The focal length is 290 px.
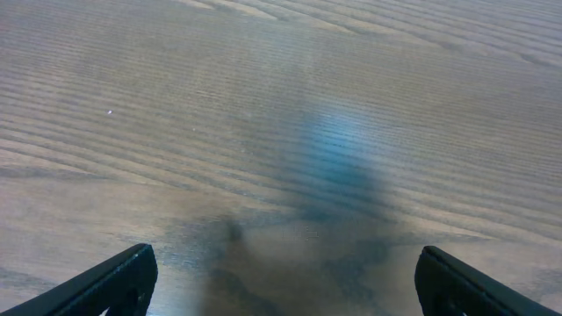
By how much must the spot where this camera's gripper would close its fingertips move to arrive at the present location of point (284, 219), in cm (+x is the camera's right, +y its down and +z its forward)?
(0.2, 0.5, 8.6)

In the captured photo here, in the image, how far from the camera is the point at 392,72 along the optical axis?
249 millimetres

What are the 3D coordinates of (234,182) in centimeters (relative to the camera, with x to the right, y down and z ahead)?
(-3.3, 1.6, 19.0)

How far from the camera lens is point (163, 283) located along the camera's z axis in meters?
0.16

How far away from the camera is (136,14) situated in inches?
10.06

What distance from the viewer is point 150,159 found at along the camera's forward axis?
192mm

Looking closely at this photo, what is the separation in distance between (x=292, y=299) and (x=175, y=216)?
86 millimetres

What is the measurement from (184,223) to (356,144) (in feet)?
0.43

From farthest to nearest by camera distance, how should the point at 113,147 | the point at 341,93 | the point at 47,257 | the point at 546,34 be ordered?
the point at 546,34, the point at 341,93, the point at 113,147, the point at 47,257

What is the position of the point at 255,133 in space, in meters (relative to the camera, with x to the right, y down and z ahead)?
(-0.020, -0.018, 0.208)

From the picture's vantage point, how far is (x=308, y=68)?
24.2 cm

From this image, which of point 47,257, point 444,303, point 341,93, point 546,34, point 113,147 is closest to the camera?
point 444,303

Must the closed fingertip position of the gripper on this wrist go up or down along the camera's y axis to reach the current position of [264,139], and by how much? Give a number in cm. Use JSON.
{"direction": "up", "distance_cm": 4.8}

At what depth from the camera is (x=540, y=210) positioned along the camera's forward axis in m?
0.20

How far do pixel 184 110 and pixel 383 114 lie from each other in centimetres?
15.4

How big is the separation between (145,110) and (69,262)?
0.11 metres

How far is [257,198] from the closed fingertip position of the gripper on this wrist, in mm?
92

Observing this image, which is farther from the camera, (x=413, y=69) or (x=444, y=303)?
(x=413, y=69)

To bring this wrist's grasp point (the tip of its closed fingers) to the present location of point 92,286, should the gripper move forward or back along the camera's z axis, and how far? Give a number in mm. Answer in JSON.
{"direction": "back", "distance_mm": 29}

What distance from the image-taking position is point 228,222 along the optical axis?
0.18 meters

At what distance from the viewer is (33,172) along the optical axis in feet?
0.60

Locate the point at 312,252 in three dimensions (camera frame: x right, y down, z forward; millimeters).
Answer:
(17, 57, 173)

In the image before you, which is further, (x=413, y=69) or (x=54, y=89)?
(x=413, y=69)

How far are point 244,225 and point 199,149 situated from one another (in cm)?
6.2

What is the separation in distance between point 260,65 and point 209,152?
9.0 cm

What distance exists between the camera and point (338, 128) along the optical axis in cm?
21.7

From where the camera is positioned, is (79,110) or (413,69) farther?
(413,69)
